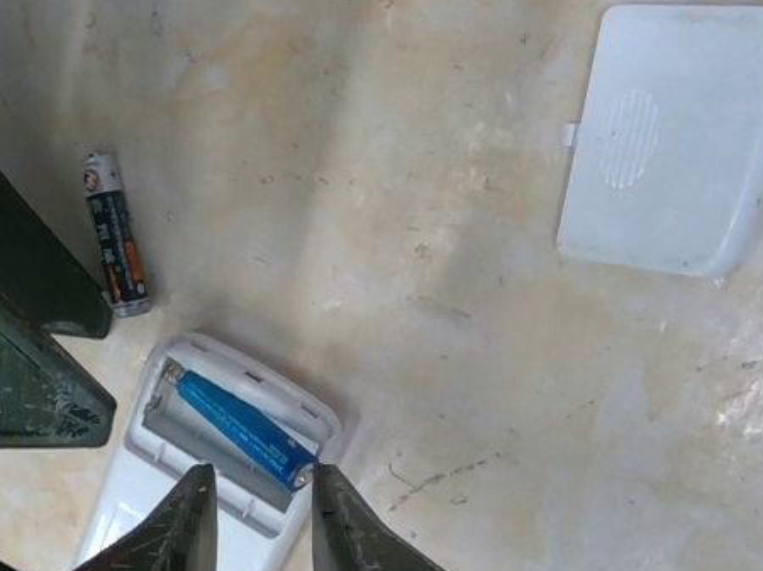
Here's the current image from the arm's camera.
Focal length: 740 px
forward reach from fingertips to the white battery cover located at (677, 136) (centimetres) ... 5
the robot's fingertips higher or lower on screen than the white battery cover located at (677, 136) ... lower
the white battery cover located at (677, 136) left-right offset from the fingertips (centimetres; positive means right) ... 8
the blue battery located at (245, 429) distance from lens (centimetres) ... 18
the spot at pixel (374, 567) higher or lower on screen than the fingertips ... lower
